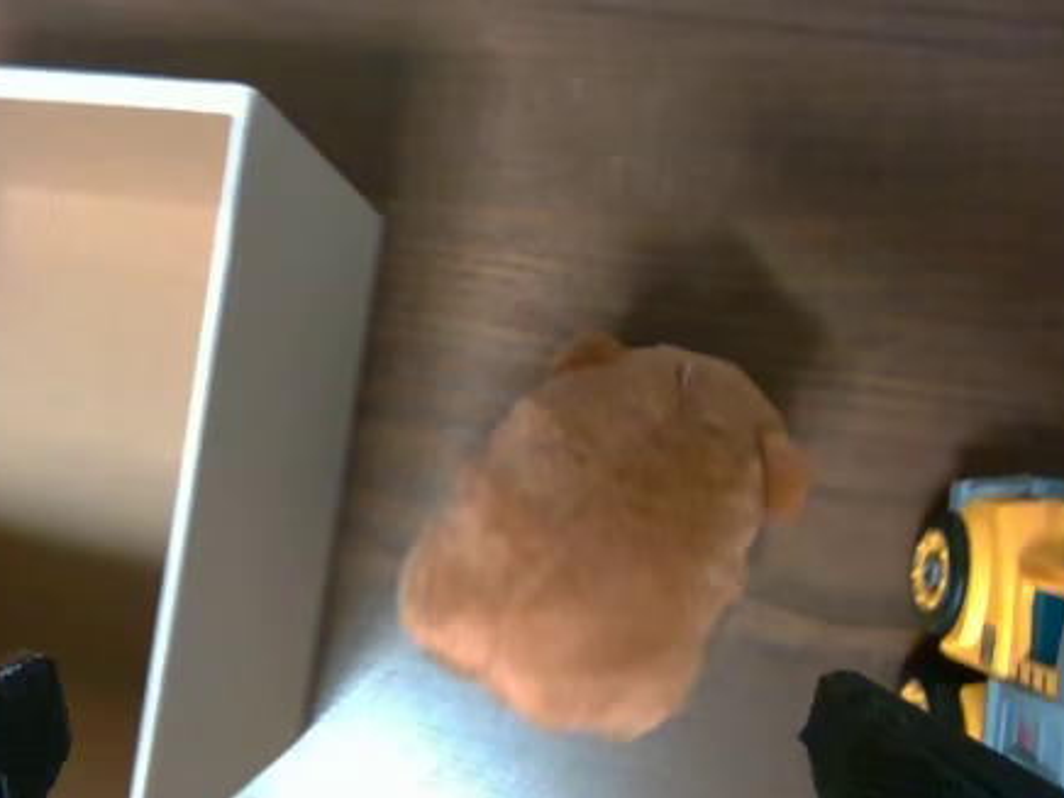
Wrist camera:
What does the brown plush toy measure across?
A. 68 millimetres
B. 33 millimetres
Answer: A
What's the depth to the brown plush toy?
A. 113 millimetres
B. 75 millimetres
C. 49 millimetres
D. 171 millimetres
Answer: D
